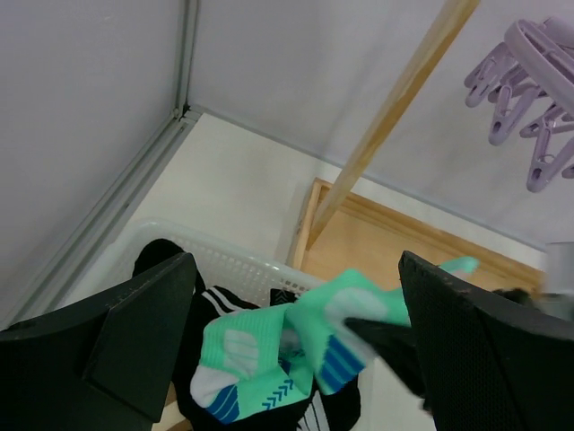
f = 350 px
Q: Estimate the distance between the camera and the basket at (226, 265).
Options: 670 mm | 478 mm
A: 478 mm
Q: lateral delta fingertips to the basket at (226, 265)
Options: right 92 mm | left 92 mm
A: left 92 mm
